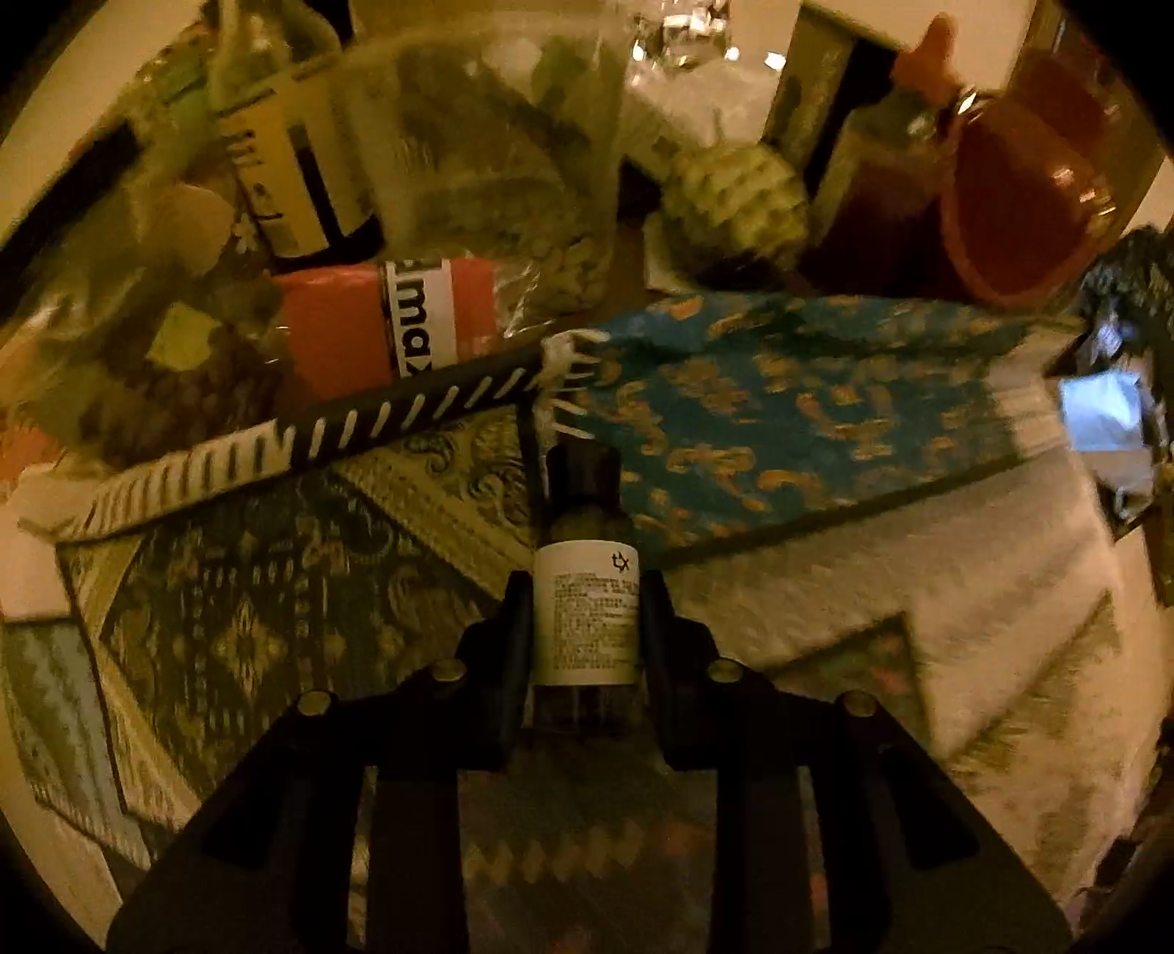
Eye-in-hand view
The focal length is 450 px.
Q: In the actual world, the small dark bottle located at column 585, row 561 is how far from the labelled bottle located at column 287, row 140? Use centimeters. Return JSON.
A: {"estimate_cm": 20.5}
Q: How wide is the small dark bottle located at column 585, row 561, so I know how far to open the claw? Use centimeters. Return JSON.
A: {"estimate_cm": 2.6}
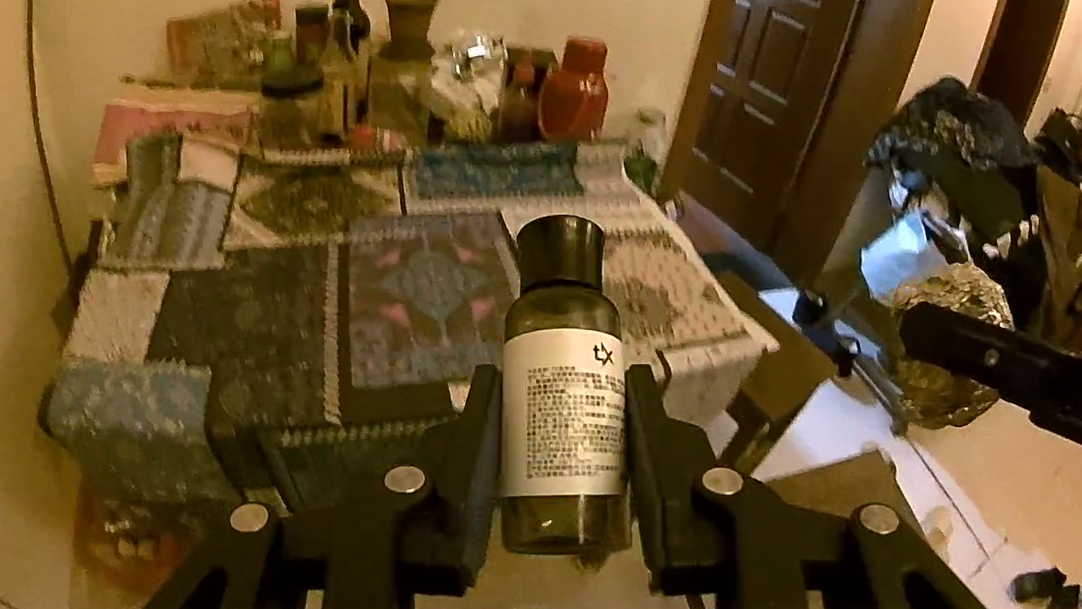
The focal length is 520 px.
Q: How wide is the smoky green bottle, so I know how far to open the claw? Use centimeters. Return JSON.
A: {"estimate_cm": 2.7}
